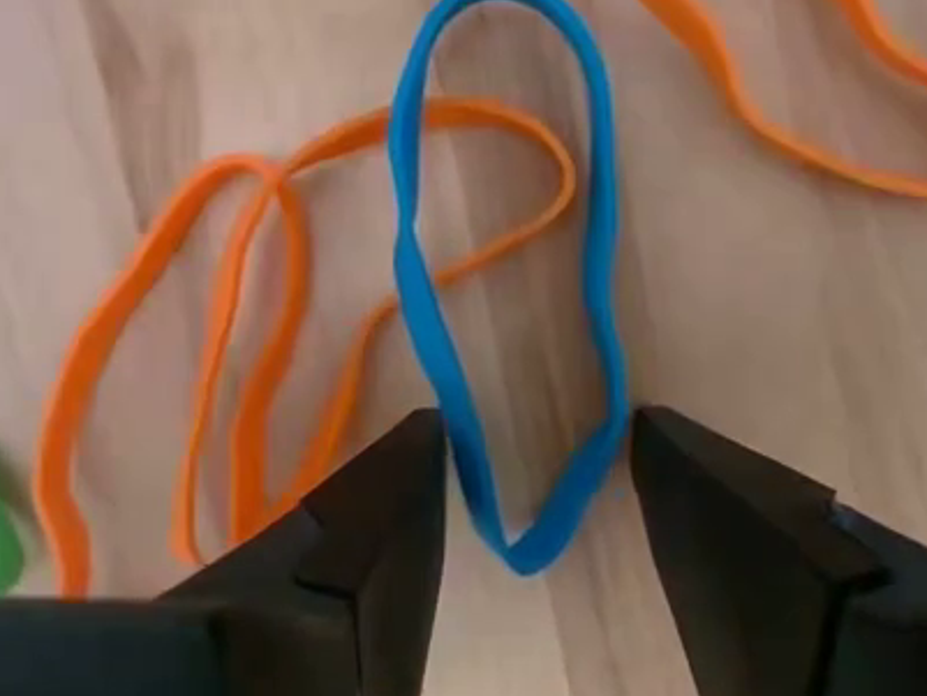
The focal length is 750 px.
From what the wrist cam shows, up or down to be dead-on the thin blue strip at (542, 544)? Looks like down.
